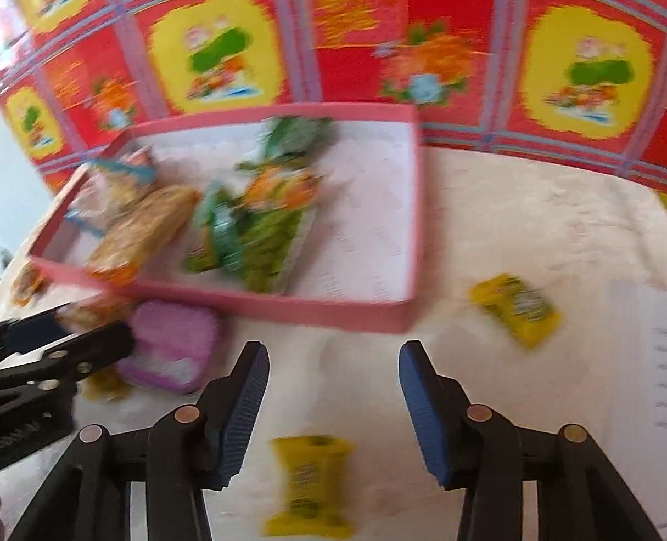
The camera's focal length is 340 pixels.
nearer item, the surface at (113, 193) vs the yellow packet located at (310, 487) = the yellow packet located at (310, 487)
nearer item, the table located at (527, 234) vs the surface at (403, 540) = the surface at (403, 540)
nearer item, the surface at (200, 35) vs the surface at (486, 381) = the surface at (486, 381)
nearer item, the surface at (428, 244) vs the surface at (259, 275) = the surface at (259, 275)
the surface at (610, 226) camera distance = 18 cm
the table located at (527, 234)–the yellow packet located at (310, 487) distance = 18 cm
